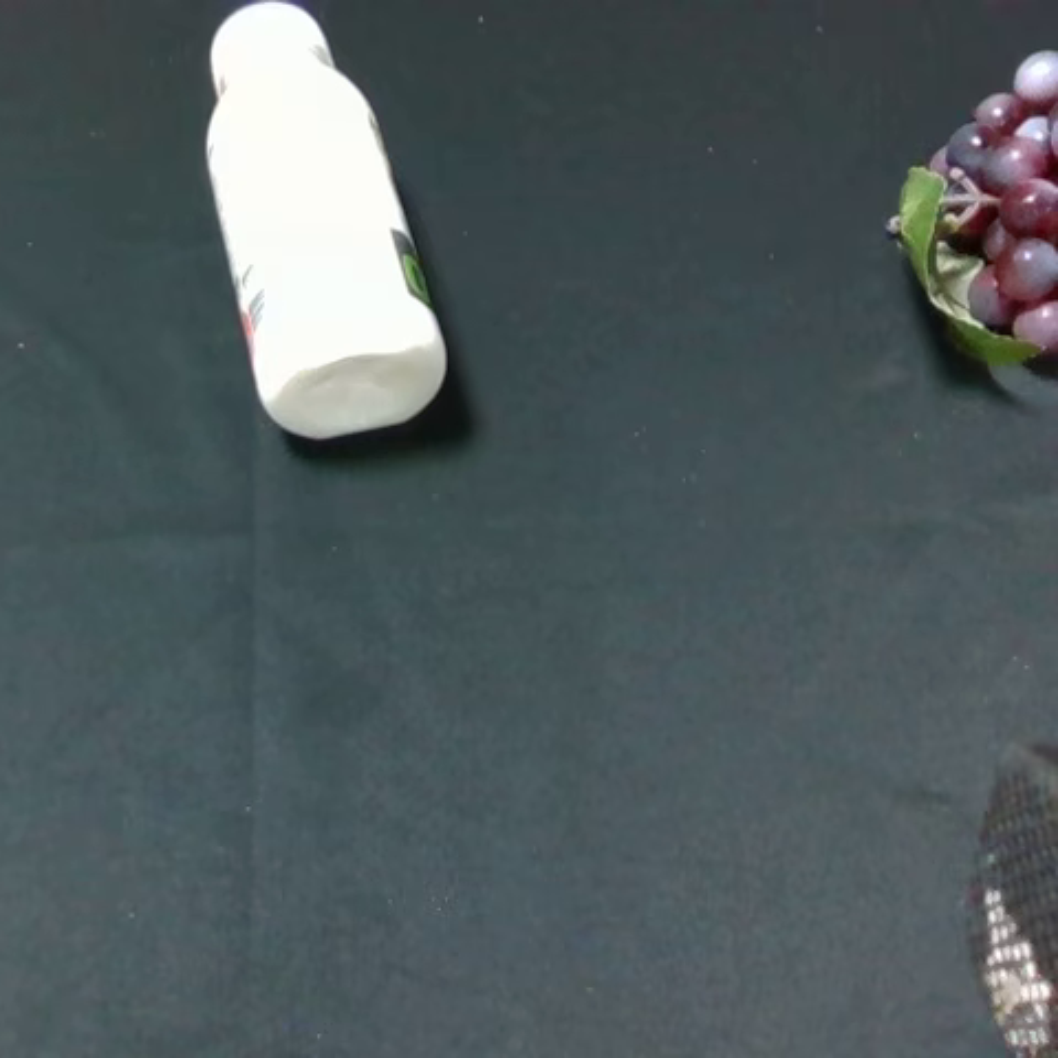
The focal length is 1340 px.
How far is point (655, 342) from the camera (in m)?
0.436
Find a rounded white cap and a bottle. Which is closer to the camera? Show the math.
Rounded white cap: pixel (267, 34), depth ≈ 45.9 cm
Bottle: pixel (344, 342), depth ≈ 38.6 cm
Depths: 38.6 < 45.9
Closer: bottle
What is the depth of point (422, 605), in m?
0.387
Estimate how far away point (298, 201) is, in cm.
41.2
